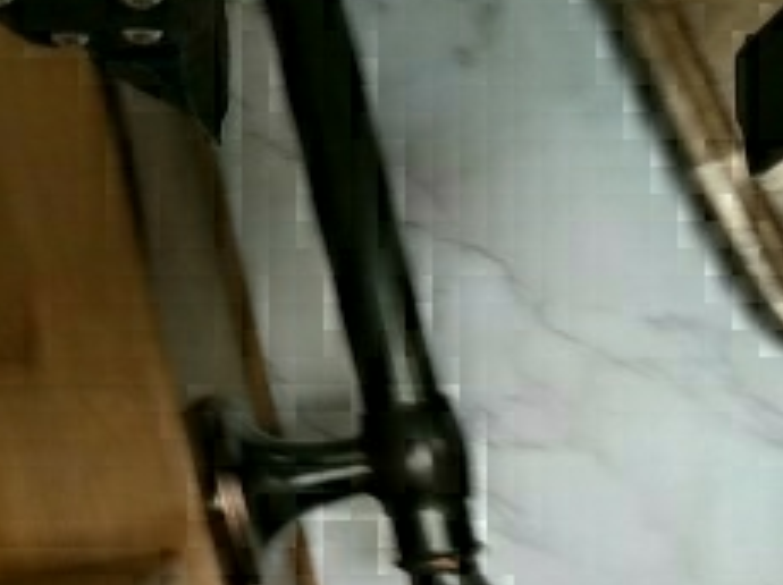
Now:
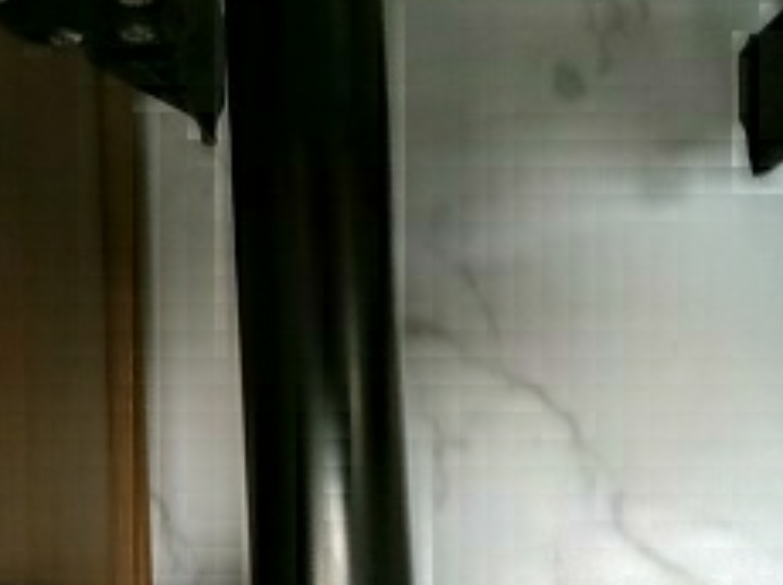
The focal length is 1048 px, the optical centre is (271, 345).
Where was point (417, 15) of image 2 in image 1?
[366, 31]
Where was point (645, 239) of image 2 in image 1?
[528, 147]
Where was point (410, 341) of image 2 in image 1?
[398, 235]
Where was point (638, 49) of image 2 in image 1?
[505, 32]
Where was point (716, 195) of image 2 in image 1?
[566, 113]
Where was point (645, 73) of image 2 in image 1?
[511, 46]
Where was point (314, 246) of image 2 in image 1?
[353, 182]
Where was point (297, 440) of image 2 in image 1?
[362, 281]
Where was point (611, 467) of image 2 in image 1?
[531, 288]
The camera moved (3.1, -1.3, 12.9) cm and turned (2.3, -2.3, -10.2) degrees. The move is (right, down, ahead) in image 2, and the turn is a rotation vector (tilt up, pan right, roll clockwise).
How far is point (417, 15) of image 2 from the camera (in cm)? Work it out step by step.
Match in image 1: (366, 31)
Lens distortion: small
Corrected for the turn = (366, 31) rotated by (-2.3, 2.3, 10.2) degrees = (457, 100)
Parallax in y = 100 - 15 = 85 px
Pixels from centre = 100 - 345 = -245 px
Depth = (focal length × move down - pixels from centre × move ahead) / parallax = (1048 × (-1.3) - (-245) × 12.9) / 85 = (-1362.4 - (-3160.5)) / 85 = 1798.1 / 85 = 21.2 cm
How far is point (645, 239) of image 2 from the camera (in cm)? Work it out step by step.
Match in image 1: (528, 147)
Lens distortion: small
Corrected for the turn = (528, 147) rotated by (-2.3, 2.3, 10.2) degrees = (599, 241)
Parallax in x = 599 - 645 = -46 px
Pixels from centre = 599 - 271 = 328 px
Depth = (focal length × move right - pixels from centre × move ahead) / parallax = (1048 × 3.1 - 328 × 12.9) / (-46) = (3248.8 - 4231.2) / (-46) = -982.4 / (-46) = 21.4 cm
